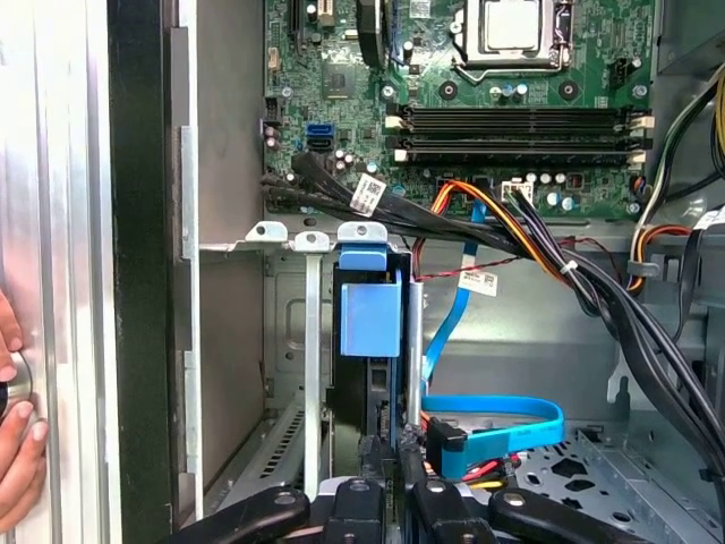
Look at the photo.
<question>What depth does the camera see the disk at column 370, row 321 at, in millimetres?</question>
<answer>Depth: 161 millimetres.</answer>
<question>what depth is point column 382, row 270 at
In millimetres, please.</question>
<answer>The depth is 157 millimetres.</answer>
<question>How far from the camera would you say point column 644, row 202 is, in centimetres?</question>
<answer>The depth is 28 centimetres.</answer>
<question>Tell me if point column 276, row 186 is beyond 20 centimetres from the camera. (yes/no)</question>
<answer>Yes.</answer>
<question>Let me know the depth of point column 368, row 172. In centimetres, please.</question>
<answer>That's 29 centimetres.</answer>
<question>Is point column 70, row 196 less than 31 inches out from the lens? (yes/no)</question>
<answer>Yes.</answer>
